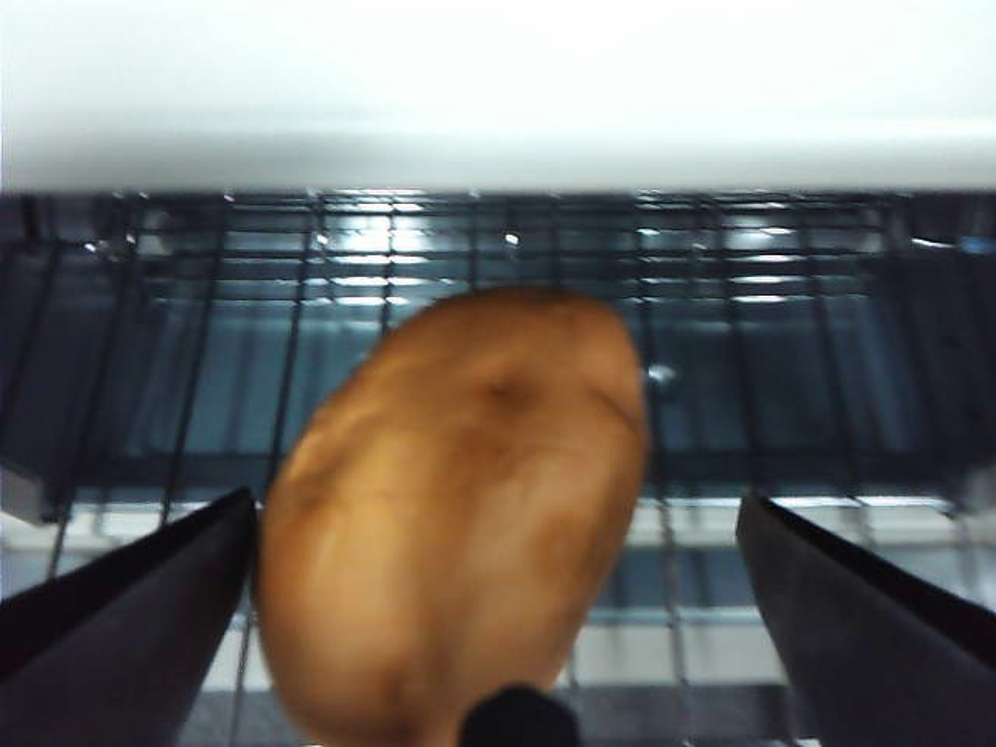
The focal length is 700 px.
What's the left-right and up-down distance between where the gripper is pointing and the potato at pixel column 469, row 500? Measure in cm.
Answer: left by 0.6 centimetres, up by 1.9 centimetres
